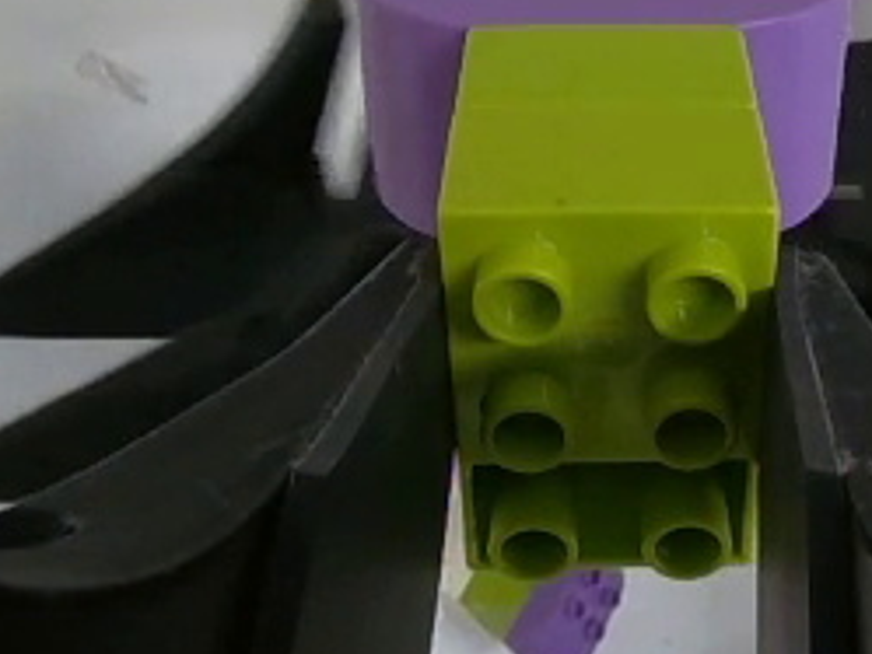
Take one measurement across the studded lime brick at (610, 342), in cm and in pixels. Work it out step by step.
Physical size ≈ 5.7 cm
Edge pixels: (603, 30), (615, 565)
Size in the image = √((615 − 603)² + (565 − 30)²) = 535 px
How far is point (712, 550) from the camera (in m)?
0.14
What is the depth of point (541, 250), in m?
0.13
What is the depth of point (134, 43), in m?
0.54
